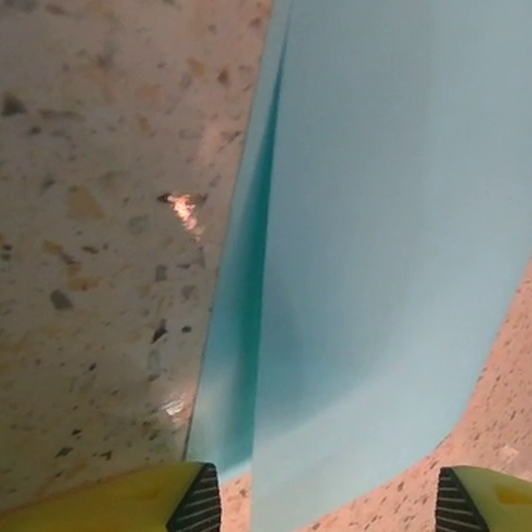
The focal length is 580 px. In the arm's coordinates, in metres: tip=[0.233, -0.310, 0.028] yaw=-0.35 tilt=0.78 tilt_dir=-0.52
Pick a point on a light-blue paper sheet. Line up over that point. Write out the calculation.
Light-blue paper sheet: at (436, 55)
Going straight down, the gripper lands at: (256, 425)
Gap right in the image: about 0.041 m
Gap up in the image: about 0.057 m
Image right, in the arm's axes = (cos(yaw), sin(yaw)) = (cos(-0.35), sin(-0.35)) = (0.939, -0.343)
Image up, in the arm's axes = (-sin(yaw), cos(yaw)) = (0.343, 0.939)
Move = gap right * image right + gap up * image up = 0.041 * (0.939, -0.343) + 0.057 * (0.343, 0.939) = (0.058, 0.039) m
New position = tip + move = (0.233, -0.310) + (0.058, 0.039) = (0.291, -0.271) m
Distance to move = sqrt(0.058^2 + 0.039^2) = 0.070 m
Lined up before the move (within 0.02 m)? 0.070 >= 0.02, so no
